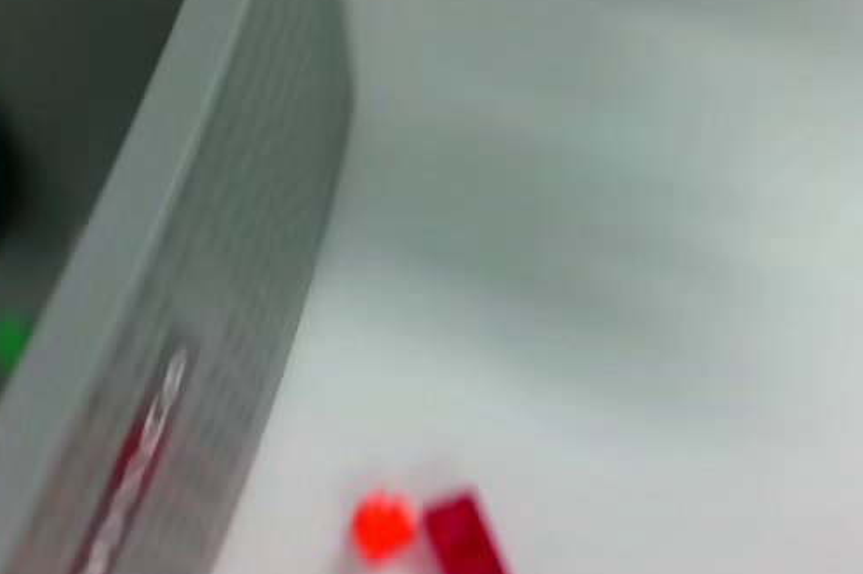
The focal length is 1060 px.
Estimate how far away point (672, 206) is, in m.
0.31
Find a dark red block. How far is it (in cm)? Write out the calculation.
Pixel: (454, 526)
Endpoints: (443, 573), (496, 551)
Size in the image = sqrt((496 - 443)**2 + (573 - 551)**2) = 57 px
Physical size ~ 1.4 cm
Distance from the camera = focal length * physical size / size in the image = 1060 * 1.4 / 57 = 26.0 cm
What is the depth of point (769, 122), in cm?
32.3
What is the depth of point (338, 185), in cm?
31.7
